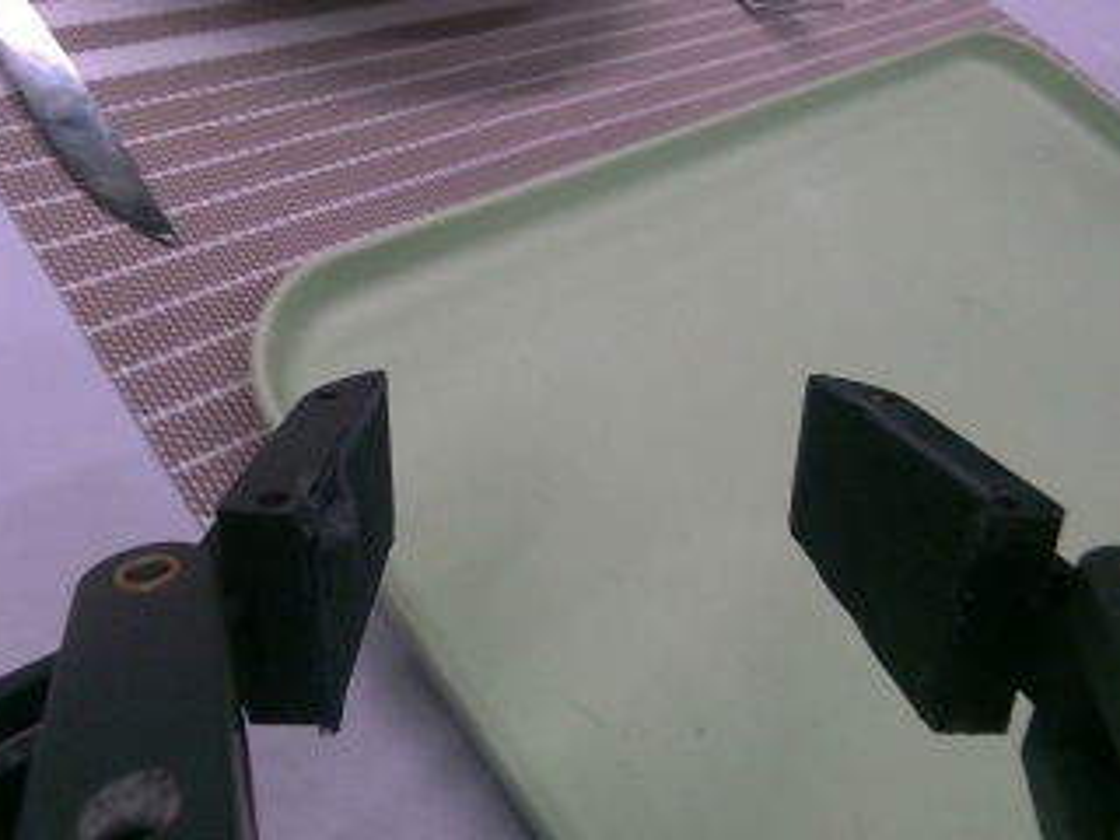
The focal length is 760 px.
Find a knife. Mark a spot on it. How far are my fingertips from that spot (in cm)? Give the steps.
Where the fingertips would meet: at (585, 434), depth ≈ 11.2 cm
Knife: at (68, 113), depth ≈ 18.8 cm
Forward = object depth − fingertip depth = 18.8 − 11.2 = 7.6 cm
Right of the fingertips ≈ -12.2 cm
Down from the fingertips ≈ -7.9 cm
Total distance = √(forward² + right² + down²) = √(7.6² + (-12.2)² + (-7.9)²) = 16.4 cm
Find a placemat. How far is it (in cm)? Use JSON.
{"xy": [323, 117], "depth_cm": 21.4}
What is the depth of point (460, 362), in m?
0.18
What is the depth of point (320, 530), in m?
0.07
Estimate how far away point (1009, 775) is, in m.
0.16
